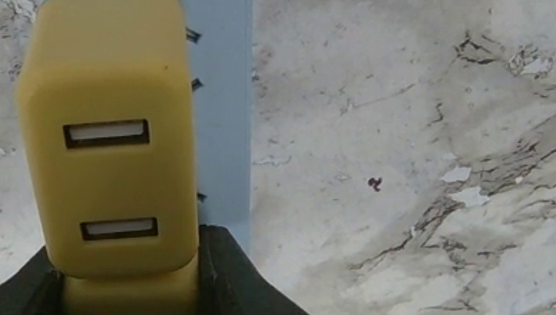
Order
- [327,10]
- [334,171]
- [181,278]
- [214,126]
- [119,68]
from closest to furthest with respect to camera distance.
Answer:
[119,68]
[181,278]
[214,126]
[327,10]
[334,171]

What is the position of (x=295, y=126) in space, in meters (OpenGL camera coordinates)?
(0.004, 0.009, -0.180)

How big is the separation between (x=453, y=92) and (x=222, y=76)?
0.077m

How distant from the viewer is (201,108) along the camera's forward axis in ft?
0.455

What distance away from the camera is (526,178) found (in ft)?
0.680

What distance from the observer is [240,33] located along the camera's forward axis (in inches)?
5.18

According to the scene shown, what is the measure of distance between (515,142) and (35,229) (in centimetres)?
14.7

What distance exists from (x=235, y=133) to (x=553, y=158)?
0.362ft

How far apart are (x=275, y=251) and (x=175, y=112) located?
121mm

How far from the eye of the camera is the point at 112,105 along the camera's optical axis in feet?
0.288

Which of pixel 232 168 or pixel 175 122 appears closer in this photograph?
pixel 175 122

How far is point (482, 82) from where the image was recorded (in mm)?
184

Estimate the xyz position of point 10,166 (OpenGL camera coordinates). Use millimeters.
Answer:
(-77, -3, -169)

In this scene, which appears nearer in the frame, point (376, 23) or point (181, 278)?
point (181, 278)

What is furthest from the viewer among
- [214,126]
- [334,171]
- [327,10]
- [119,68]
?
[334,171]

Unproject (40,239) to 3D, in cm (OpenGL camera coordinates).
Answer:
(-7.4, -2.6, -18.4)

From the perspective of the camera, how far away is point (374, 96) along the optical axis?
0.591ft

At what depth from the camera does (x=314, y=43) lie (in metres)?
0.168

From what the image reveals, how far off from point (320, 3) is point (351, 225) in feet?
0.247

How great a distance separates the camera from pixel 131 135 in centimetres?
9.2

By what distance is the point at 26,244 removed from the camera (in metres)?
0.184
